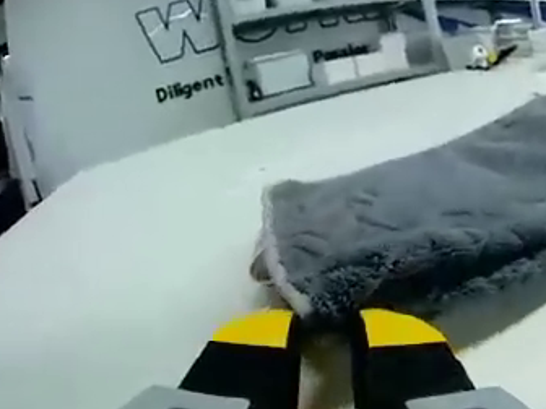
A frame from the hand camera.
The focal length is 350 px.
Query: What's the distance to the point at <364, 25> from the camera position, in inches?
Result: around 102.0 in
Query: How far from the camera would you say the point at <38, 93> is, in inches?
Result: around 82.2 in
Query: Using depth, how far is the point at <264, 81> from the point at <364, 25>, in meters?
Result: around 1.170 m
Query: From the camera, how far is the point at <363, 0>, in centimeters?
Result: around 190.1 cm
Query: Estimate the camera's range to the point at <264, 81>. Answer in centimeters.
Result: around 220.5 cm
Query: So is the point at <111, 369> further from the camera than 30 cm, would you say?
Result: no
